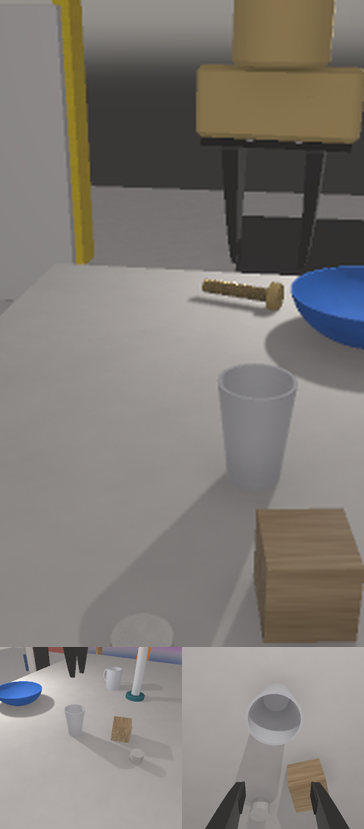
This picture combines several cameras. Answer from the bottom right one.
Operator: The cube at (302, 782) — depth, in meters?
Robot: 0.302 m
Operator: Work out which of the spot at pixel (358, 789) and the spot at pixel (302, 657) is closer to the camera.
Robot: the spot at pixel (302, 657)
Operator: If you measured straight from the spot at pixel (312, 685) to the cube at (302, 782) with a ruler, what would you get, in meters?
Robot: 0.148 m
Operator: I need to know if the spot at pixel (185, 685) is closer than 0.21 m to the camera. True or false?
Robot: false
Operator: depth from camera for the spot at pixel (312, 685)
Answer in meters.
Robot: 0.290 m
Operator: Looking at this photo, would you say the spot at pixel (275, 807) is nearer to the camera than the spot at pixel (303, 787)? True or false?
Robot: false
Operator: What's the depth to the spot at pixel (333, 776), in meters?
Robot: 0.364 m
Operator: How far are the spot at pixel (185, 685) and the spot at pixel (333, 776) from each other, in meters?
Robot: 0.295 m
